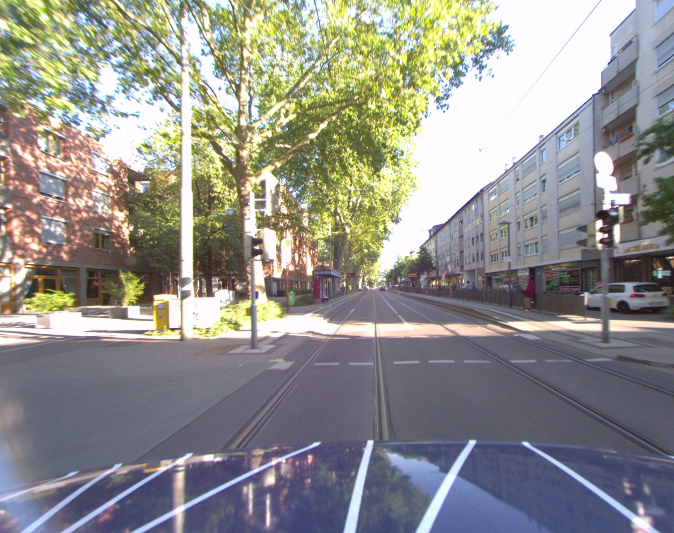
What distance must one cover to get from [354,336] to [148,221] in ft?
76.0

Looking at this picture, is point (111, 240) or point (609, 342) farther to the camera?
point (111, 240)

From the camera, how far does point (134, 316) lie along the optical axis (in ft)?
56.8

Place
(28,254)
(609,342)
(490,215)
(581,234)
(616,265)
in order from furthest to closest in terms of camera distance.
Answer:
(490,215) > (28,254) > (616,265) > (581,234) > (609,342)

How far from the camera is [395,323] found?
12661 millimetres

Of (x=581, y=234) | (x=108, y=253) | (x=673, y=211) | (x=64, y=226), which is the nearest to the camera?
(x=581, y=234)

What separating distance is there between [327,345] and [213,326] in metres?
4.36

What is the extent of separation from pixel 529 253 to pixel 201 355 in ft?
106

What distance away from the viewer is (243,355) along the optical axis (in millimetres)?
7681

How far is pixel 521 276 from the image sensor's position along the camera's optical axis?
103ft

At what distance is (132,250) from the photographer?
107 ft

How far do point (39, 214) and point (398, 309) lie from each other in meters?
24.3

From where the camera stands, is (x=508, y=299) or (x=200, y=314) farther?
(x=508, y=299)

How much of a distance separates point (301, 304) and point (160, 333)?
12.1 m

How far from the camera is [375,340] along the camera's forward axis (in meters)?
9.29

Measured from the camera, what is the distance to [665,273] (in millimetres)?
18518

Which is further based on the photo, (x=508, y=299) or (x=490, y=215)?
(x=490, y=215)

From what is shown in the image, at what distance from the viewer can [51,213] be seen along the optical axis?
918 inches

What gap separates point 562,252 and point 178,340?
93.0 feet

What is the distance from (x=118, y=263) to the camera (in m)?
28.3

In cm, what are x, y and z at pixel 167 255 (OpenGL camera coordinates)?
(-1202, 68, -2370)

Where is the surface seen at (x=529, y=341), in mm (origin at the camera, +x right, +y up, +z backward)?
(5572, -2129, -7918)

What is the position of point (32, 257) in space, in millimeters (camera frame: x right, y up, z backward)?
(-19131, 435, -21838)
